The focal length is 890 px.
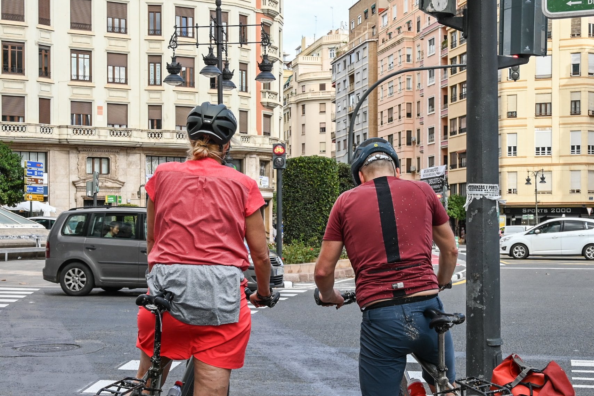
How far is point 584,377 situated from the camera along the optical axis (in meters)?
8.51

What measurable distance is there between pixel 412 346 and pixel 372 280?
347 millimetres

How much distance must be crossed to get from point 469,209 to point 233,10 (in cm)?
5305

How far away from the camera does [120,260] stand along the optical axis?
17077 millimetres

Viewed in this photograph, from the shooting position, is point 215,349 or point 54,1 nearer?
point 215,349

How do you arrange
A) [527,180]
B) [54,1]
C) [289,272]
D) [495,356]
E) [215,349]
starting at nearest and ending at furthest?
1. [215,349]
2. [495,356]
3. [289,272]
4. [54,1]
5. [527,180]

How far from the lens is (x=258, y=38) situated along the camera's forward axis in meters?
54.9

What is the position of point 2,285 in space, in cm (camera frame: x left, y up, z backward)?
(653, -195, -2008)

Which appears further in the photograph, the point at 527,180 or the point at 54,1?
the point at 527,180

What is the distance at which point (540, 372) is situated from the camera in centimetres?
404

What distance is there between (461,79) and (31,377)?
213 ft

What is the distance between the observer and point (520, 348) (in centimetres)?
1038

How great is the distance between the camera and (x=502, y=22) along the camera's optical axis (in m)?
5.09

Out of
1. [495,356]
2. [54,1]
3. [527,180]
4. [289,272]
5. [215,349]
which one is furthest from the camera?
[527,180]

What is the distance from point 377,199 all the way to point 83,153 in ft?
168

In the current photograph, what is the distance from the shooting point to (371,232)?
13.3 ft

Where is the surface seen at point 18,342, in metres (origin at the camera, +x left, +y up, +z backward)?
(3.39, -1.77, -11.02)

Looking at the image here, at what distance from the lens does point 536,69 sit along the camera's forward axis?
2618 inches

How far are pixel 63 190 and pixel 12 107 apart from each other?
18.2 feet

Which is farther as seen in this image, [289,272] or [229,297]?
[289,272]

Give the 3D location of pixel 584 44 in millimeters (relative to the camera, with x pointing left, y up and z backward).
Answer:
(-21513, 11452, -66066)

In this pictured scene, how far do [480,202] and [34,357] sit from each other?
653cm

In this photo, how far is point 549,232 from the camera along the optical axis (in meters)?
34.1
